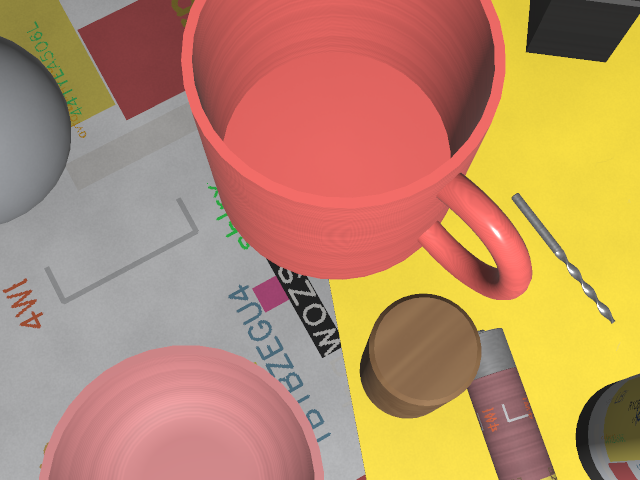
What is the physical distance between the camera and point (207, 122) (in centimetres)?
24.7

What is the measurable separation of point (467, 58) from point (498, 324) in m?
0.097

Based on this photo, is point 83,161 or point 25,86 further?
point 83,161

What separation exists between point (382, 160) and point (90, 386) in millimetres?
131

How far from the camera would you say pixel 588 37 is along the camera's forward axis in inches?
13.06

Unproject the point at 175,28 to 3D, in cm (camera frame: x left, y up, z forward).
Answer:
(5.7, 8.3, 35.4)

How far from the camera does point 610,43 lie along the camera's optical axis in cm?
33.4

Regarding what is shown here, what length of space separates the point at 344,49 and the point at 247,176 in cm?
11.6

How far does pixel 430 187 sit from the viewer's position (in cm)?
24.5

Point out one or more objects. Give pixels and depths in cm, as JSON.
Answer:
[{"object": "battery", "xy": [507, 414], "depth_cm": 29.6}]

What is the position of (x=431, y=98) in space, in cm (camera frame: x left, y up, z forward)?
(-4.2, 5.3, 33.9)

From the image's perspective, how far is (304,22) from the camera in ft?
1.046

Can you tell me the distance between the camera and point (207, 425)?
31.1cm

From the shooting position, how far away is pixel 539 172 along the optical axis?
33.8 cm

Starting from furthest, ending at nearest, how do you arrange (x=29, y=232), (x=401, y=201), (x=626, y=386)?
(x=29, y=232)
(x=626, y=386)
(x=401, y=201)

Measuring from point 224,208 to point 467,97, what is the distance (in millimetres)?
96

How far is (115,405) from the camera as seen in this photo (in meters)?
0.302
